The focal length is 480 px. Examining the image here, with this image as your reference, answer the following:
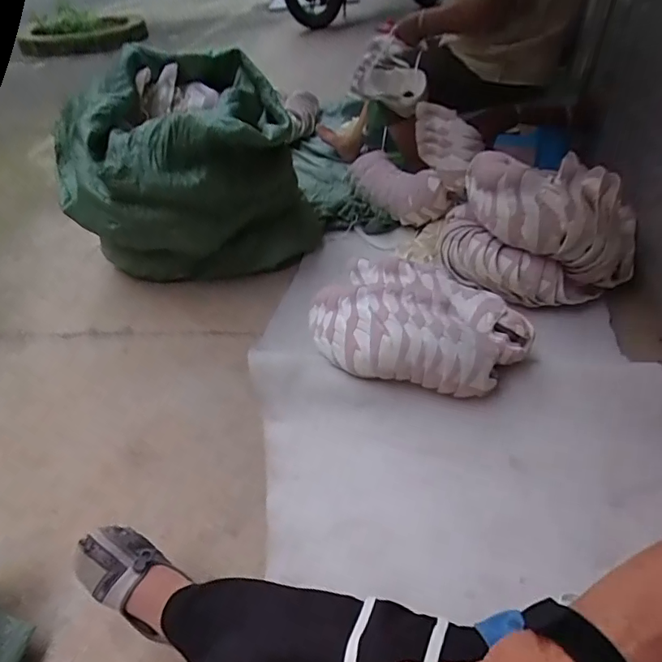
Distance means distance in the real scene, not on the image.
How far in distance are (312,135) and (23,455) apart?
1.844 metres

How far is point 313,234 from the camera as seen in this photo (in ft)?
4.917

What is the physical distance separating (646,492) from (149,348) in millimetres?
1042

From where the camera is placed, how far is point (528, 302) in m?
1.179

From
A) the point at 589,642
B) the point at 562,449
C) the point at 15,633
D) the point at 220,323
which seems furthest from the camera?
the point at 220,323

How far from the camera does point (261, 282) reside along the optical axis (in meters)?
1.333

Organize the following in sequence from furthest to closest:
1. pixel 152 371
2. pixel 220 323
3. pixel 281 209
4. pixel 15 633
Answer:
pixel 281 209
pixel 220 323
pixel 152 371
pixel 15 633

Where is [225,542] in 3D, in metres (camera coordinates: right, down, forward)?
(-0.169, 0.340, 0.777)

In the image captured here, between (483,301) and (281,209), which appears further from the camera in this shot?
(281,209)

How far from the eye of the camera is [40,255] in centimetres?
166.4

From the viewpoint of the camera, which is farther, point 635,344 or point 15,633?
point 635,344

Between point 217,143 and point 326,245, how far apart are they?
501mm

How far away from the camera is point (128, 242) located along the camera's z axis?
4.092 feet

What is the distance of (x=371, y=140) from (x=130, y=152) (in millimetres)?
1024

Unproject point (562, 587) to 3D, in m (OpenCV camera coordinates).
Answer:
(0.325, 0.360, 0.678)

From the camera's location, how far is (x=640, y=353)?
3.707 feet

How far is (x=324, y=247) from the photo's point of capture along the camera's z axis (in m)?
1.528

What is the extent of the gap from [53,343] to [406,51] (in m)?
1.406

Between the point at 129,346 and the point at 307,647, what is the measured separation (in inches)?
36.84

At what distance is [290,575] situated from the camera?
0.739 m

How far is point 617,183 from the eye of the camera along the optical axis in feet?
3.359

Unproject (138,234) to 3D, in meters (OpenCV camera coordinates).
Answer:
(-0.485, -0.244, 1.216)
